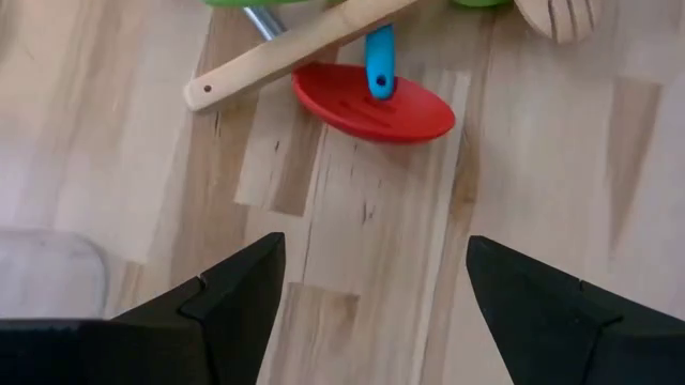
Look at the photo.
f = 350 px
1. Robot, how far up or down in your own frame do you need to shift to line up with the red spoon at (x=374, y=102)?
3.7 cm up
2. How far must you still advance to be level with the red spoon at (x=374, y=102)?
About 12.1 cm
